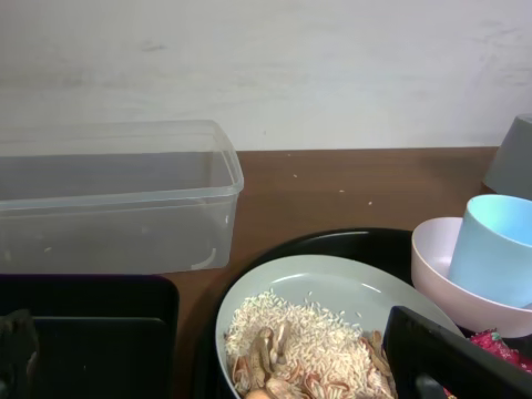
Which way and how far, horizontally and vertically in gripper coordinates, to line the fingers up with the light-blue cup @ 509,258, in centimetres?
22.1 centimetres to the right; 8.4 centimetres down
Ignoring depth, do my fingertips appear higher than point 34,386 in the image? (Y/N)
Y
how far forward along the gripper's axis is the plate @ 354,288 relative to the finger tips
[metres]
0.193 metres
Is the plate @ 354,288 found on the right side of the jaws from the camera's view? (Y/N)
Y
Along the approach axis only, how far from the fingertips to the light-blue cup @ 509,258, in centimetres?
15.0 centimetres
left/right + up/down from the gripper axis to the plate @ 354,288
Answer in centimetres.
13.1 centimetres to the right; 14.8 centimetres down
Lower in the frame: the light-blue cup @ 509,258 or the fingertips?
the fingertips
